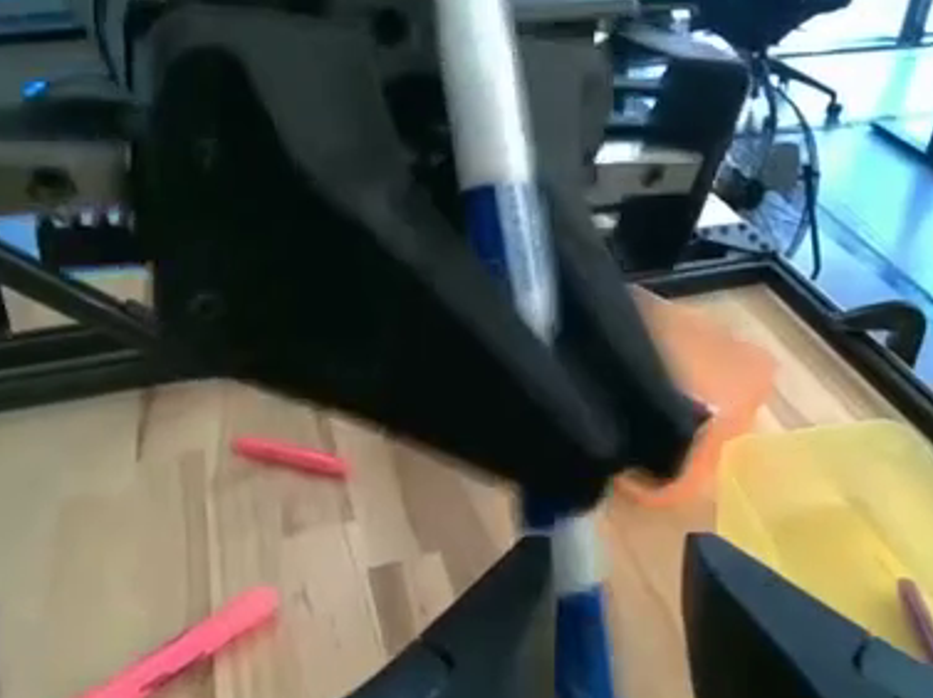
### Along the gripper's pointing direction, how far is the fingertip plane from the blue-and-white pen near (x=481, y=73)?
1.6 cm

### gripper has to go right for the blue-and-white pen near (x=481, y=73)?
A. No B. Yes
A

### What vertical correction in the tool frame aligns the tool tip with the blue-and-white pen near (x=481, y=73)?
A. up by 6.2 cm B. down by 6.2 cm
A

